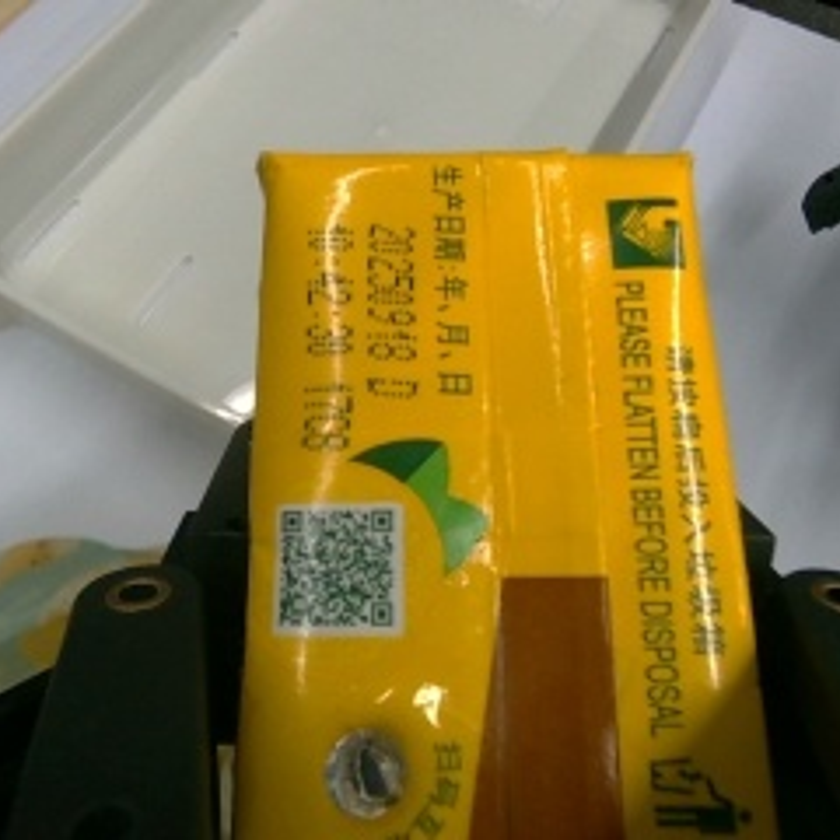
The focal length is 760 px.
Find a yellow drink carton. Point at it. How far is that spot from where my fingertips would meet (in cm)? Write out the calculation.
Where the fingertips would meet: pixel (443, 470), depth: about 11.4 cm
Yellow drink carton: pixel (484, 474), depth: about 7.4 cm
Forward = object depth - fingertip depth = 7.4 - 11.4 = -4.0 cm
Right of the fingertips: about 0.1 cm
Down from the fingertips: about -0.2 cm
Distance = sqrt(forward^2 + right^2 + down^2) = sqrt((-4.0)^2 + 0.1^2 + (-0.2)^2) = 4.0 cm
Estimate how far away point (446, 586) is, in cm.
7.1
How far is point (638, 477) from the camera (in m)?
0.075
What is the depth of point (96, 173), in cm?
31.8
